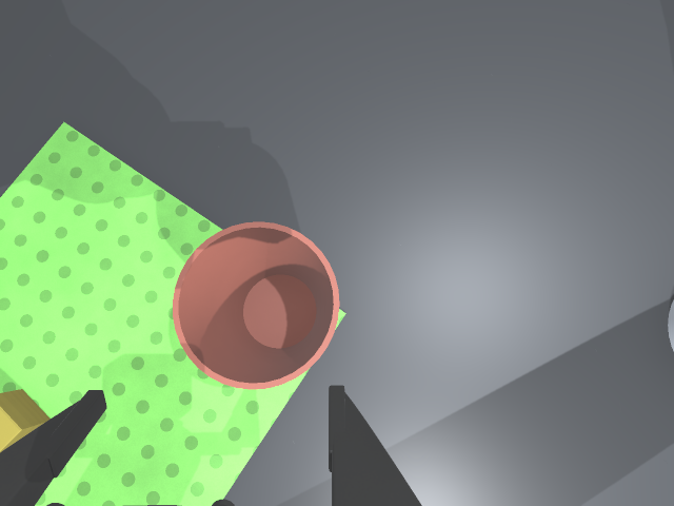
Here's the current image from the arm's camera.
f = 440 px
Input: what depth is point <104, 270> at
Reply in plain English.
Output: 322 mm, roughly.
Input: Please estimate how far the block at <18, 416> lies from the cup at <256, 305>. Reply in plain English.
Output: Best guess: 165 mm.
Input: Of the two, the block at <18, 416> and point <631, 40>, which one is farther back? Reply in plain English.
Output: Point <631, 40> is the farther one.
